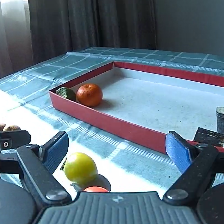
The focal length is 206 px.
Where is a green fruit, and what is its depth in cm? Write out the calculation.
Location: (66, 93)
Endpoints: (56, 89), (76, 96)
Apparent size = sqrt((76 - 56)**2 + (96 - 89)**2) = 21 px
Physical size ~ 3.7 cm
Distance from the camera = focal length * physical size / apparent size = 206 * 3.7 / 21 = 36.3 cm
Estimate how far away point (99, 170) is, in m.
0.217
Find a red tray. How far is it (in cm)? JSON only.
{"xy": [103, 118], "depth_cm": 27.1}
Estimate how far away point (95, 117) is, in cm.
28.3
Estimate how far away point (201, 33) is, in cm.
114.6
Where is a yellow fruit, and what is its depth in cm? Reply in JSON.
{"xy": [80, 168], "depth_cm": 18.9}
